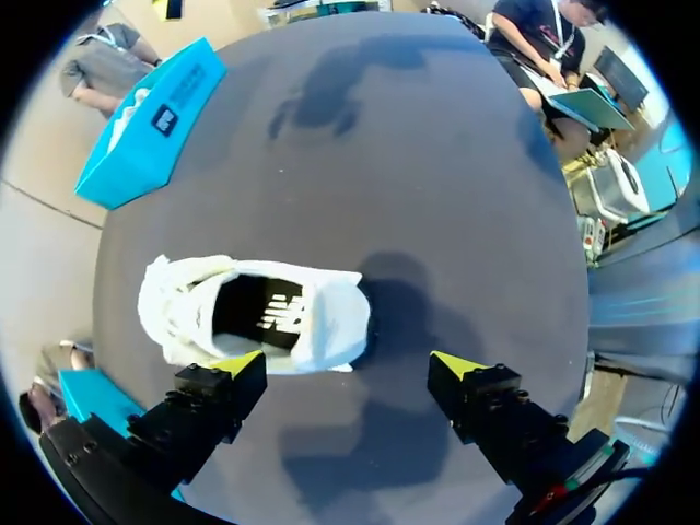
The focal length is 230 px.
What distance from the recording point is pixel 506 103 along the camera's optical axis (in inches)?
9.46

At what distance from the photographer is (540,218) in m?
0.203

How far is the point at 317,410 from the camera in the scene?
0.201m

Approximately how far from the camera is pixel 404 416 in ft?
0.619

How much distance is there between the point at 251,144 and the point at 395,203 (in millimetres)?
225

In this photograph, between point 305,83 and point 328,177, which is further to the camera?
point 305,83

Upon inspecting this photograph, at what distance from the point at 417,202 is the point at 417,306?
107mm

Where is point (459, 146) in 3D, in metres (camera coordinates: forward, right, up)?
(0.235, 0.139, 0.151)

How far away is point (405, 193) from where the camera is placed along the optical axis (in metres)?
0.232

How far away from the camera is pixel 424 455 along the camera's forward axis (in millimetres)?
175

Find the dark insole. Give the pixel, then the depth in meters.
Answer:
[265, 317], 0.186 meters

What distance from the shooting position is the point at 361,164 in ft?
0.808

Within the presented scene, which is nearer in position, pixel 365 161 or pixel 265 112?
pixel 365 161

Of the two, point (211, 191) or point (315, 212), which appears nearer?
point (315, 212)

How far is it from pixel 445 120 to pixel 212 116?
411 mm

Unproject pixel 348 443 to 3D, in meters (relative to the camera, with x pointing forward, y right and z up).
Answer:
(0.189, 0.000, -0.182)

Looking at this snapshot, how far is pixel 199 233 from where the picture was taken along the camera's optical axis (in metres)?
0.262

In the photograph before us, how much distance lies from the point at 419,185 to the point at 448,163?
2.03 inches
